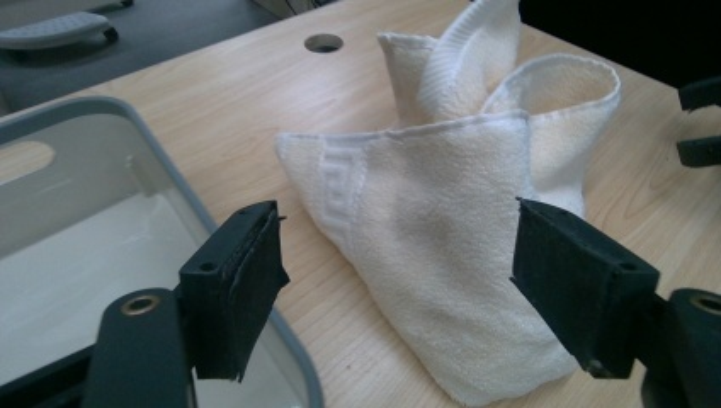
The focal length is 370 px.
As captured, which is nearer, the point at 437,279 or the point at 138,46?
the point at 437,279

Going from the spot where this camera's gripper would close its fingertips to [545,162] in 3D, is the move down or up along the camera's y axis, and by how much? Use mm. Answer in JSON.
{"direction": "up", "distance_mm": 35}

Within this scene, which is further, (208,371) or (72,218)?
(72,218)

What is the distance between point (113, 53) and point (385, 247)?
182.4cm

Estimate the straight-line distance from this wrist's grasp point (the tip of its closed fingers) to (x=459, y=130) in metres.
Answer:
0.09

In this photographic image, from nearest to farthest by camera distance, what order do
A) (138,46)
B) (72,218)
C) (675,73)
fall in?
(72,218) < (675,73) < (138,46)

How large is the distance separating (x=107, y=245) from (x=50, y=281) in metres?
0.04

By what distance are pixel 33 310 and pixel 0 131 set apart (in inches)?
4.55

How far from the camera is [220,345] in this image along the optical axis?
0.229ft

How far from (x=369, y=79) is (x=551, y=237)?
0.36 meters

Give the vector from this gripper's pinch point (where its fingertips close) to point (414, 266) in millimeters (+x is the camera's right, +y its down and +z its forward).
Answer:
(22, 29, 105)

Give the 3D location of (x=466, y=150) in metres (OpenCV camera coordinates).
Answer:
(0.054, -0.027, 0.188)

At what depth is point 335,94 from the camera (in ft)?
1.30

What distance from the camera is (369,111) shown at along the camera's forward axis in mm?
378

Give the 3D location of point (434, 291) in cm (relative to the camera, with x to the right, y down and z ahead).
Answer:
(4.2, 5.0, 21.2)

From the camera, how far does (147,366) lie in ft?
0.17

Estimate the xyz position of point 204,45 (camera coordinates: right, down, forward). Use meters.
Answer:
(-0.681, -0.696, 1.602)

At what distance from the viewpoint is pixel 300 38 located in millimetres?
470

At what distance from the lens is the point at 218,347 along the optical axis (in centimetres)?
7.0

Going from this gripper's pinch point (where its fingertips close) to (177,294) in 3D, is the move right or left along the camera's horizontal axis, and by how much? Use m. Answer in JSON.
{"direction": "left", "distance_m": 0.043}

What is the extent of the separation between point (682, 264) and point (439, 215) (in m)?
0.21

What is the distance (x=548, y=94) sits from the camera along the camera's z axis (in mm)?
266

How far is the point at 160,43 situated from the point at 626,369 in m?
1.95

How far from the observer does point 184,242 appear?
276 mm

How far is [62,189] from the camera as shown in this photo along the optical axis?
264 mm

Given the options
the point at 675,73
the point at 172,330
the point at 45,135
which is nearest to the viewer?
the point at 172,330
